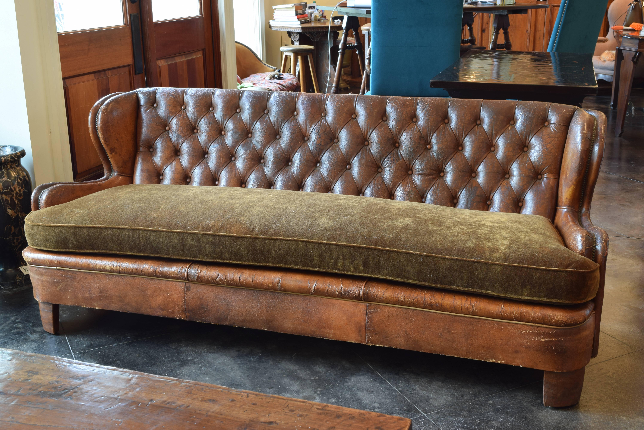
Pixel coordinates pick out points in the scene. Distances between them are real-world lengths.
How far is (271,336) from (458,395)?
2.22ft

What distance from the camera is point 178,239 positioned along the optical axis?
1.83 meters

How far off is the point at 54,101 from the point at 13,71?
228mm

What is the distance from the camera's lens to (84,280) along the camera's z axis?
6.41ft

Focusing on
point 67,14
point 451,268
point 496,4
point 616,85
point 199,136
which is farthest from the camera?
point 616,85

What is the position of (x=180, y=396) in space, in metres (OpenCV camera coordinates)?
(-0.25, 0.32, 1.01)

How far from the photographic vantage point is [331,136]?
2215mm

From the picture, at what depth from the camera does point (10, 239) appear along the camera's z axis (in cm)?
240

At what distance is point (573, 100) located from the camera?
7.26 ft

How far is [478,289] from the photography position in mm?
1605

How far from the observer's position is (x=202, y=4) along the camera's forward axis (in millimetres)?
4137

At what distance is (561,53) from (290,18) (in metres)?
3.15

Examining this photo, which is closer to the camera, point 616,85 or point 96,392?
point 96,392

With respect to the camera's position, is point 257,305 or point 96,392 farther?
point 257,305

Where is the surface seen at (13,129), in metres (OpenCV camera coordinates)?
(-1.34, -0.37, 2.51)

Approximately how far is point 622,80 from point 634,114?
2.97 ft

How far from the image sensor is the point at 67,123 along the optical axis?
2.74 meters

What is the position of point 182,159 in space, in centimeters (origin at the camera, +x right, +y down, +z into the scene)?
(-57, -23, 235)

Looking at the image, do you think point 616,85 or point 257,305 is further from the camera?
point 616,85

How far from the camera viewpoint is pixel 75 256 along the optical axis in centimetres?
194

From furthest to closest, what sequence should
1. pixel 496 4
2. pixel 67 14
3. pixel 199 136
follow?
pixel 496 4, pixel 67 14, pixel 199 136

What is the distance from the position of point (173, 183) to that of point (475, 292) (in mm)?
1308

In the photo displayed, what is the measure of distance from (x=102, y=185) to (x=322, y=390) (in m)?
1.21
